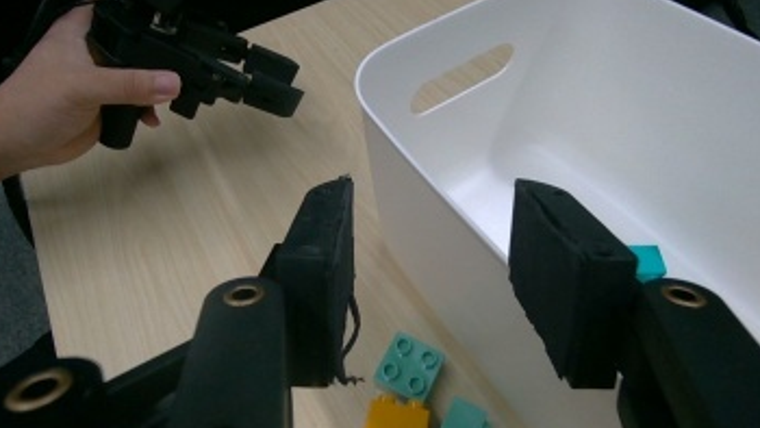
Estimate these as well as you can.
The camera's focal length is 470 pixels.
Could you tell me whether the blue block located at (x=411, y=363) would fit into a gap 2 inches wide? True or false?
true
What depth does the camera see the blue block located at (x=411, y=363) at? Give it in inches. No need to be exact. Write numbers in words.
eleven inches
